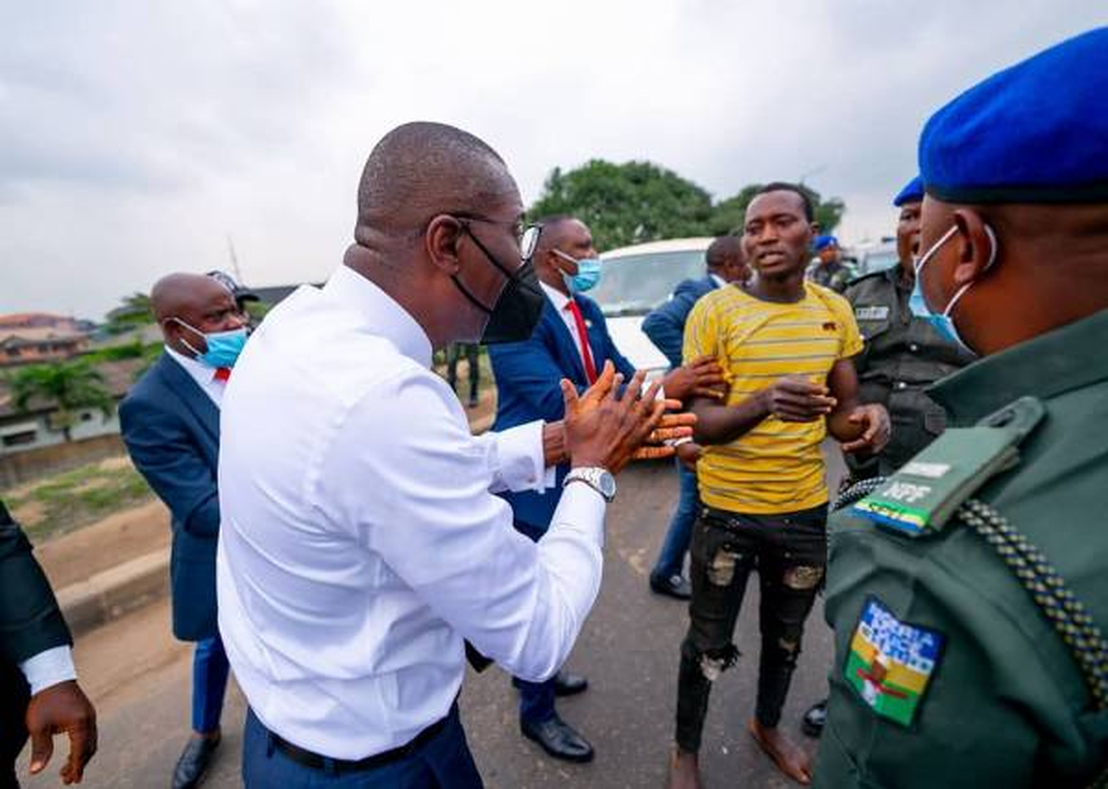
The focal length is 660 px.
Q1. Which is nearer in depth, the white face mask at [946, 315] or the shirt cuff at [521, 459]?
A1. white face mask

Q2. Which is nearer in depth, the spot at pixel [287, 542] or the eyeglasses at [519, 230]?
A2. spot at pixel [287, 542]

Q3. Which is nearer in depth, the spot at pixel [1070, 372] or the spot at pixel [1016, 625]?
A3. spot at pixel [1016, 625]

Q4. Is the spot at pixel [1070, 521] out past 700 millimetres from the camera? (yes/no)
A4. No.

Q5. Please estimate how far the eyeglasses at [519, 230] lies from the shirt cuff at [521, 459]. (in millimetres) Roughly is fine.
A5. 353

